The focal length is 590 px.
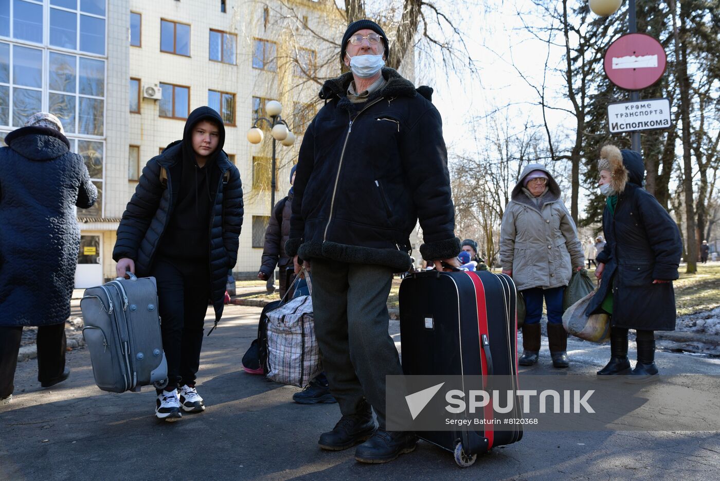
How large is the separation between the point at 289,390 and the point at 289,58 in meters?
12.8

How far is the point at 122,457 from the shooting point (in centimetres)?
314

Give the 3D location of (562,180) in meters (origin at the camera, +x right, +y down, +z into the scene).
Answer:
(11.99, -3.53, 34.81)

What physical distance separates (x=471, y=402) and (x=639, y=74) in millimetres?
5561

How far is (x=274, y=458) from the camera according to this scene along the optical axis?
3137mm

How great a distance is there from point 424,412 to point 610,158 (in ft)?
11.3

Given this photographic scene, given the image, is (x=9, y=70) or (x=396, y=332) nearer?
(x=396, y=332)

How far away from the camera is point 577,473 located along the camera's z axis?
2.90m

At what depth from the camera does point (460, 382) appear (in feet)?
9.69

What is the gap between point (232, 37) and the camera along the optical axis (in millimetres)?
17344

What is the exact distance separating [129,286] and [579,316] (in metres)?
3.97

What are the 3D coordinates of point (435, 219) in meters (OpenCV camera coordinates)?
(0.41, -0.12, 3.21)

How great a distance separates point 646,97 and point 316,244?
17.7 m

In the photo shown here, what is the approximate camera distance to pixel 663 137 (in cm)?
1914

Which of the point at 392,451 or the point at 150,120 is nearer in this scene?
the point at 392,451

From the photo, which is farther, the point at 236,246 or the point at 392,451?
the point at 236,246

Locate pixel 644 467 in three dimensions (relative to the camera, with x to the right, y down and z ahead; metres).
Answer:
(1.45, 1.15, 2.99)

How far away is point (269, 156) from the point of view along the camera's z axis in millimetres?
19688

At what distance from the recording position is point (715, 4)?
62.6ft

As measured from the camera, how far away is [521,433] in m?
3.09

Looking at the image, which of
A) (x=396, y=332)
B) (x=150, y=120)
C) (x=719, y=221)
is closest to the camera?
(x=396, y=332)

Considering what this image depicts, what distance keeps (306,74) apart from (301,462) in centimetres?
1392

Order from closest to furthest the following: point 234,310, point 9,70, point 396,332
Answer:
1. point 396,332
2. point 234,310
3. point 9,70
